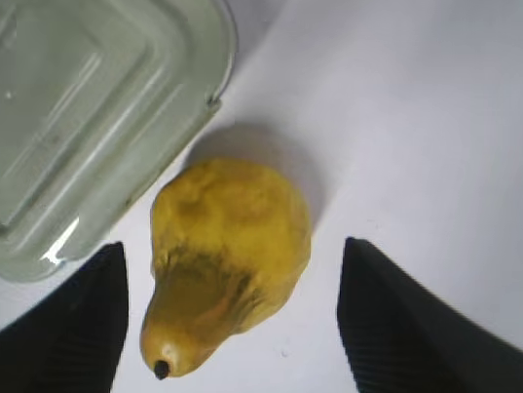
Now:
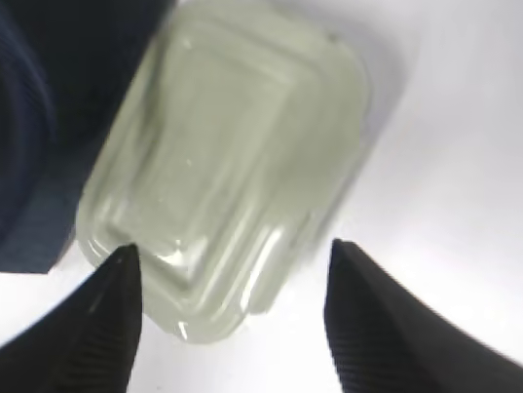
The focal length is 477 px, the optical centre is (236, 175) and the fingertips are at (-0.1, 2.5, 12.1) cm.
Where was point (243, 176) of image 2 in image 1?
[79, 129]
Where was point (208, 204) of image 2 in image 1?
[34, 149]
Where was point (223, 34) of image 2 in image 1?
out of view
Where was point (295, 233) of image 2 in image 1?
[132, 192]
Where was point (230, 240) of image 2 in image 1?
[59, 193]
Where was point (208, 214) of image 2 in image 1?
[33, 160]
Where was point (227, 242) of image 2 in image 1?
[55, 194]
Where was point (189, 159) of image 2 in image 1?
[10, 92]
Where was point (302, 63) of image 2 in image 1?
[165, 10]
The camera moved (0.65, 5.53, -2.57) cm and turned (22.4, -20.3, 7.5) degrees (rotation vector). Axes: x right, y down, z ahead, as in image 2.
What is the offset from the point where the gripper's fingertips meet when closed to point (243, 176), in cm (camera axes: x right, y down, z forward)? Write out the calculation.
Match in image 1: (79, 129)
Lens distortion: small
With the camera's turn undone = (79, 129) rotated by (-22.4, 20.3, -7.5) degrees = (260, 329)
Parallax in y = 329 − 176 = 153 px
Pixels from centre = 329 − 175 = 154 px
Depth = (focal length × move down − pixels from centre × move ahead) ÷ parallax = (477 × 5.53 − 154 × (-2.57)) ÷ 153 = (2637.81 − (-395.78)) ÷ 153 = 3033.59 ÷ 153 = 19.8 cm
Right of the camera = (x − centre x) × depth ÷ focal length = (243 − 236) × 19.8 ÷ 477 = 0.3 cm
Down from the camera = (y − centre y) × depth ÷ focal length = (176 − 175) × 19.8 ÷ 477 = 0.0 cm
Offset = (right, down, depth) − fingertips = (0.3, 0.0, 19.8) − (-0.1, 2.5, 12.1) = (0.4, -2.5, 7.7) cm
Would closing now pinch that exact spot? no
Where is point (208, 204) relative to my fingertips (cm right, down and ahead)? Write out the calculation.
Match in image 1: (34, 149)
Lens distortion: small
With the camera's turn undone = (34, 149) rotated by (-22.4, 20.3, -7.5) degrees = (220, 353)
Parallax in y = 353 − 204 = 149 px
Pixels from centre = 353 − 175 = 178 px
Depth = (focal length × move down − pixels from centre × move ahead) ÷ parallax = (477 × 5.53 − 178 × (-2.57)) ÷ 149 = (2637.81 − (-457.46)) ÷ 149 = 3095.27 ÷ 149 = 20.8 cm
Right of the camera = (x − centre x) × depth ÷ focal length = (208 − 236) × 20.8 ÷ 477 = -1.2 cm
Down from the camera = (y − centre y) × depth ÷ focal length = (204 − 175) × 20.8 ÷ 477 = 1.3 cm
Offset = (right, down, depth) − fingertips = (-1.2, 1.3, 20.8) − (-0.1, 2.5, 12.1) = (-1.1, -1.2, 8.7) cm
Would closing now pinch that exact spot? no
